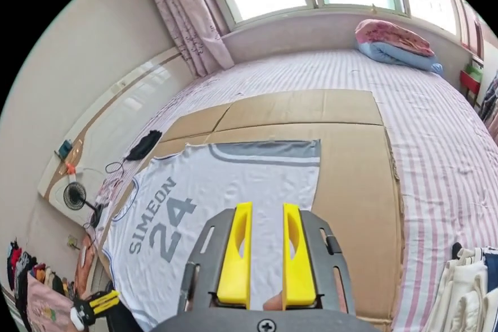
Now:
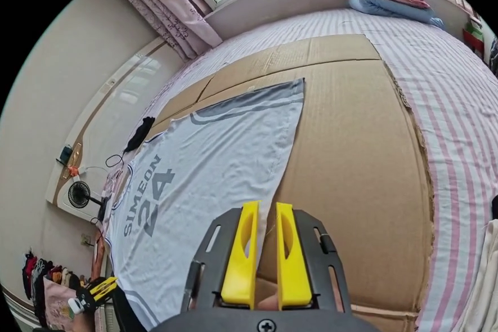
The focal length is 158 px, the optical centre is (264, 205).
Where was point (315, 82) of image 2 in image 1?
[328, 145]
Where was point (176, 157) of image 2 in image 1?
[196, 188]
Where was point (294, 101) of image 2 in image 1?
[312, 164]
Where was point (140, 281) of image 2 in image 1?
[152, 302]
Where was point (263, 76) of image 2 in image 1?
[282, 124]
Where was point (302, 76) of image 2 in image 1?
[318, 137]
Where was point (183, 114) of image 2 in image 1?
[198, 141]
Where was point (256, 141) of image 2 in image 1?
[281, 196]
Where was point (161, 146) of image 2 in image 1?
[174, 168]
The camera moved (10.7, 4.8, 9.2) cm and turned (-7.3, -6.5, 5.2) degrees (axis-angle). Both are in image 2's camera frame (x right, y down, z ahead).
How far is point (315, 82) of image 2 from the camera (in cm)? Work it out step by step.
Same point in image 1: (328, 145)
Lens distortion: too large to triangulate
Estimated depth ≈ 32.6 cm
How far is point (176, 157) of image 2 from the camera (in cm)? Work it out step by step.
Same point in image 1: (196, 188)
Lens distortion: too large to triangulate
Estimated depth ≈ 48.3 cm
